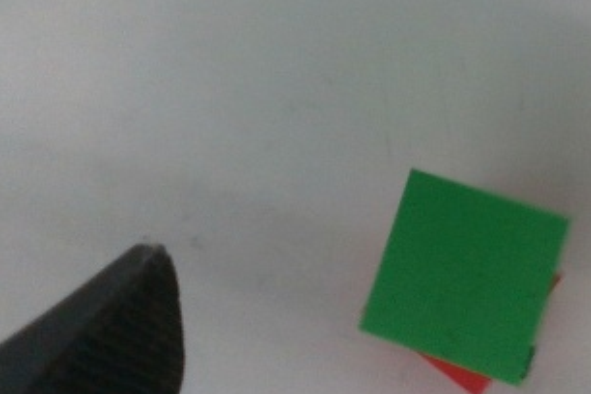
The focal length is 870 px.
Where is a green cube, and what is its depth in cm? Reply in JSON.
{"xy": [472, 250], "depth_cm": 25.7}
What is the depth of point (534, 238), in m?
0.257
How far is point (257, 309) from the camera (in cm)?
35.2
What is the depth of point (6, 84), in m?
0.387
